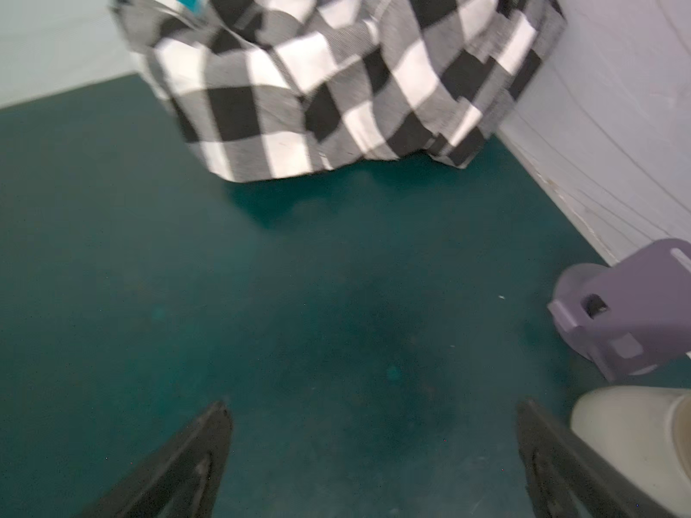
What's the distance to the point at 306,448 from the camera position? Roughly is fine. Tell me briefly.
8 inches from the camera.
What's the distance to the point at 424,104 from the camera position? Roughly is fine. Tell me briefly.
11 inches from the camera.
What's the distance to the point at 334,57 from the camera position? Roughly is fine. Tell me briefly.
10 inches from the camera.
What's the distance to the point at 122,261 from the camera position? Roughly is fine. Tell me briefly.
12 inches from the camera.
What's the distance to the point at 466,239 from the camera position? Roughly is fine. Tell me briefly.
11 inches from the camera.
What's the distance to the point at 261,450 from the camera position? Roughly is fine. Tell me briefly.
8 inches from the camera.
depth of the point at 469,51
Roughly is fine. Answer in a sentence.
It's roughly 10 inches from the lens.
